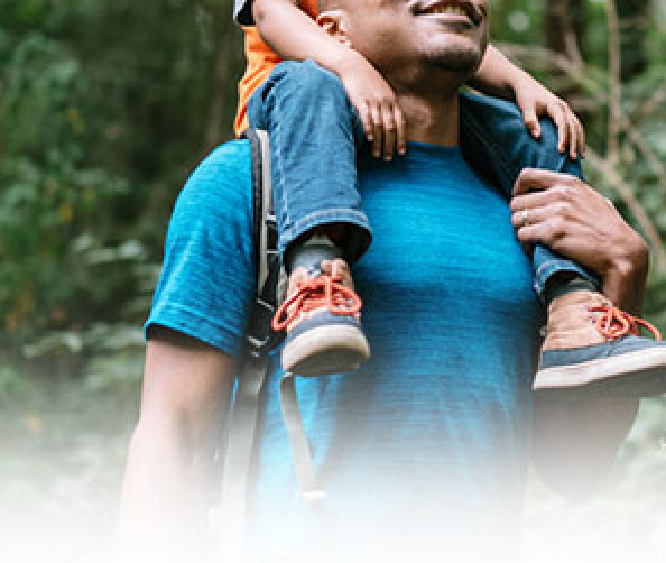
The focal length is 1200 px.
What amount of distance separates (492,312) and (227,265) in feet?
1.40

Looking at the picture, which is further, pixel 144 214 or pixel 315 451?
pixel 144 214

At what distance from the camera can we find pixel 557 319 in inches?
76.1

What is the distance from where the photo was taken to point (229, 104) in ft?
25.6

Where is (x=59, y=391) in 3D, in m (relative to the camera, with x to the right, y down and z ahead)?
(-1.71, 0.69, 7.70)

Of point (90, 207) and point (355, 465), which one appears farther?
point (90, 207)

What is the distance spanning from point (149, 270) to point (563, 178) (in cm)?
468

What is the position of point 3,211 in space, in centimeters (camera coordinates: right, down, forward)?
(-198, -42, 745)

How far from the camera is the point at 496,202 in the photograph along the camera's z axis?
6.94ft

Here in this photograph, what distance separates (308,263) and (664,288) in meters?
4.76

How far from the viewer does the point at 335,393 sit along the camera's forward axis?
1848 millimetres

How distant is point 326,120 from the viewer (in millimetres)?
1962

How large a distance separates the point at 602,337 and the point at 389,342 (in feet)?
1.10

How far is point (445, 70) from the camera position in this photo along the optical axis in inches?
79.6

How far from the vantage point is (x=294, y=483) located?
181cm

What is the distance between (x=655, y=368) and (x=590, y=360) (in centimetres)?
10

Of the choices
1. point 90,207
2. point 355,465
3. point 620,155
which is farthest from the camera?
point 90,207

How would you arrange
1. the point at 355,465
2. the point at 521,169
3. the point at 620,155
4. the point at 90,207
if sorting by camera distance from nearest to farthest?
the point at 355,465
the point at 521,169
the point at 620,155
the point at 90,207

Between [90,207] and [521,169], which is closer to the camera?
[521,169]

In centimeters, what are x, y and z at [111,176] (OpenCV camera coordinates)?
(-143, -68, 790)

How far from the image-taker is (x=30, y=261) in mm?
7574

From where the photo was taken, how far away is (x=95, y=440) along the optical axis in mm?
6902

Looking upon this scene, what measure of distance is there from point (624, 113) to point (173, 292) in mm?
5152
